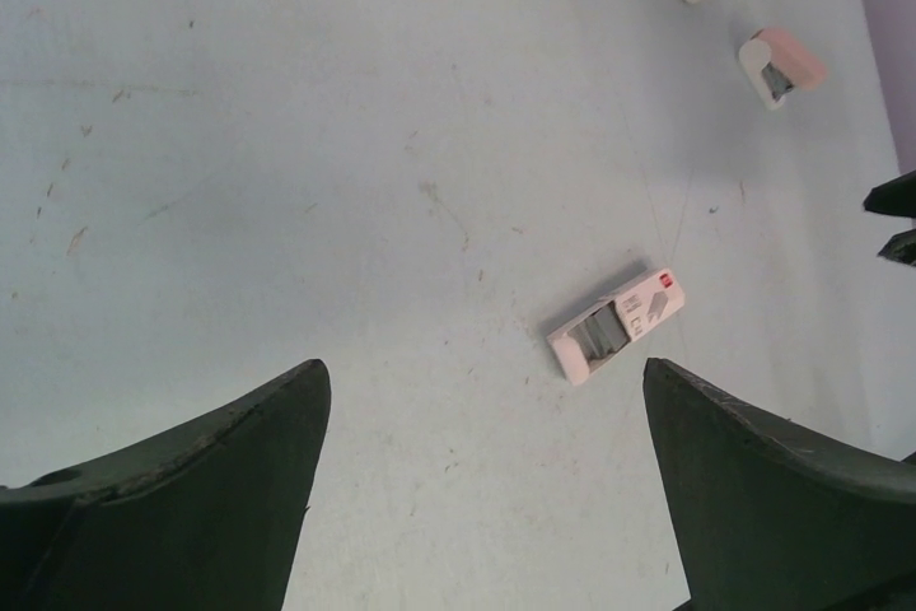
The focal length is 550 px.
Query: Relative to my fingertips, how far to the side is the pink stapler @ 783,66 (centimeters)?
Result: 24.4 cm to the right
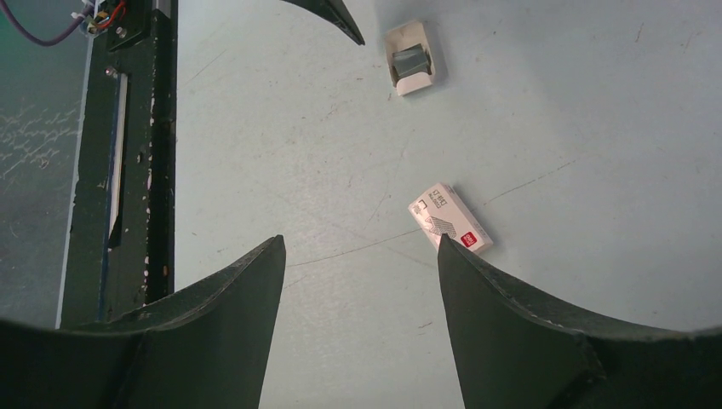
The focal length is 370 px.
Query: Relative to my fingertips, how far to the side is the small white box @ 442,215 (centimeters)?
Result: 5.6 cm to the right
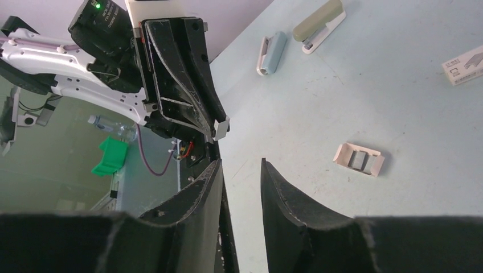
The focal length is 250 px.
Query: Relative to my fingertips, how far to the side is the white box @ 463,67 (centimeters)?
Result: 27.2 cm to the right
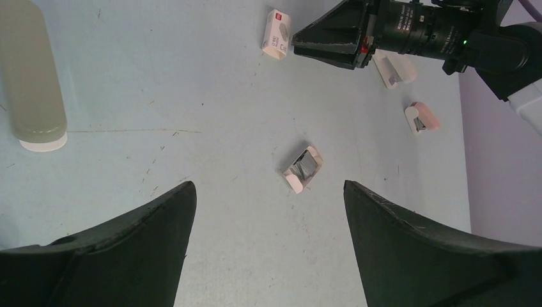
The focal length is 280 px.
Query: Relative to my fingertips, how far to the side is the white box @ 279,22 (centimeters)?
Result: 1.2 cm to the right
